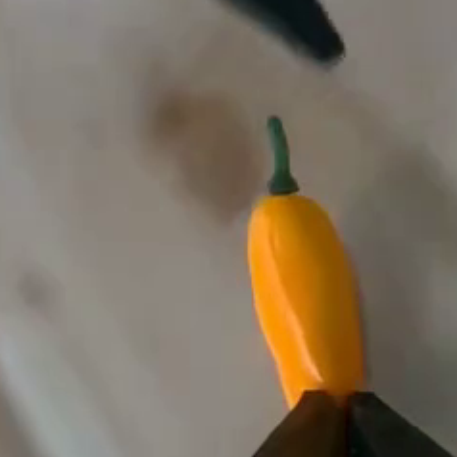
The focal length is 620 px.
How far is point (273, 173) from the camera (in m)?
0.12
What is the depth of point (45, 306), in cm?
13.1
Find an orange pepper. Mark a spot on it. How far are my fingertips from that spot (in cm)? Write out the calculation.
Where the fingertips would meet: pixel (343, 425), depth ≈ 11.0 cm
Orange pepper: pixel (306, 302), depth ≈ 10.4 cm
Ahead = object depth - fingertip depth = 10.4 - 11.0 = -0.6 cm
Right of the fingertips ≈ -0.7 cm
Down from the fingertips ≈ -2.1 cm
Distance = √(ahead² + right² + down²) = √((-0.6)² + (-0.7)² + (-2.1)²) = 2.3 cm
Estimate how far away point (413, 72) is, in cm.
12.1
